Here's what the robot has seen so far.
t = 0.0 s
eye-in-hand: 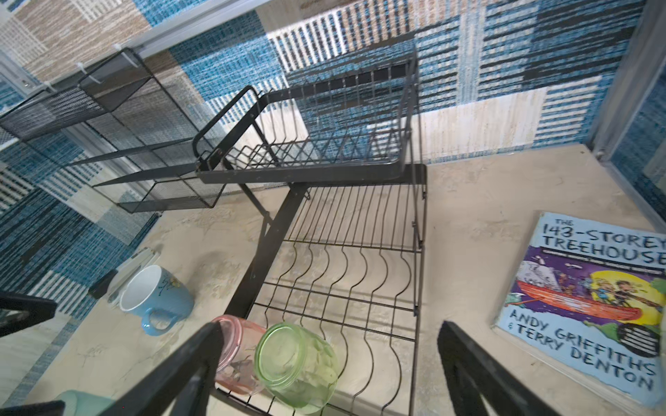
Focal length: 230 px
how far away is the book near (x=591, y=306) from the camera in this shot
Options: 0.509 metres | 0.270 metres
0.270 metres
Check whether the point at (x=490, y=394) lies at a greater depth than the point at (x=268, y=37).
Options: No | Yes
No
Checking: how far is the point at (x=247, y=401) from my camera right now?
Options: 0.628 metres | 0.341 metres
0.341 metres
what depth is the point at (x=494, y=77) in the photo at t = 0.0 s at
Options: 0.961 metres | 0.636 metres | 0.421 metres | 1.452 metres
0.421 metres
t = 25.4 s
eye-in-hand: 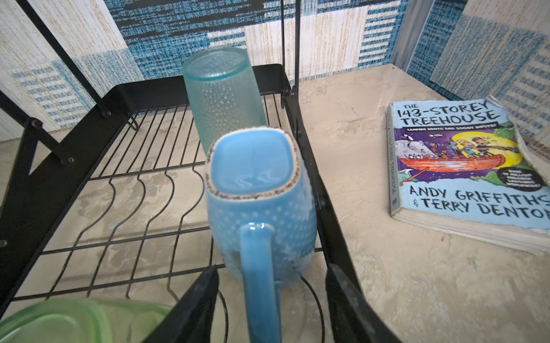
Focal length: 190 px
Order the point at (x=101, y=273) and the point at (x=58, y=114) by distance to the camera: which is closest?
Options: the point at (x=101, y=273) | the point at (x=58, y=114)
the point at (x=101, y=273)
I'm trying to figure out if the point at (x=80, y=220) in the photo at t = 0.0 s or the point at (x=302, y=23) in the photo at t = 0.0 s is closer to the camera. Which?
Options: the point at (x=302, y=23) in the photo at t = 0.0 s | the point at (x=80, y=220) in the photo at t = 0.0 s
the point at (x=302, y=23) in the photo at t = 0.0 s
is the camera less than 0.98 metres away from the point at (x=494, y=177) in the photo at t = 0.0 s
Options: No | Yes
Yes
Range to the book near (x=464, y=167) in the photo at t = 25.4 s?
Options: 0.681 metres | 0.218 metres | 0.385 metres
0.218 metres
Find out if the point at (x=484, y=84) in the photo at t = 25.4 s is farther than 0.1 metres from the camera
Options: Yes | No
Yes
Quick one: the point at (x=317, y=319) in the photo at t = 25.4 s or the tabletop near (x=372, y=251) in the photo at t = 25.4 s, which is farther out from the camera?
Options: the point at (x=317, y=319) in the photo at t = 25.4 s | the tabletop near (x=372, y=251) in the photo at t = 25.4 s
the tabletop near (x=372, y=251) in the photo at t = 25.4 s
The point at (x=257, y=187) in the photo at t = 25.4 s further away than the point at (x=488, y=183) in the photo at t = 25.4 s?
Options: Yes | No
No
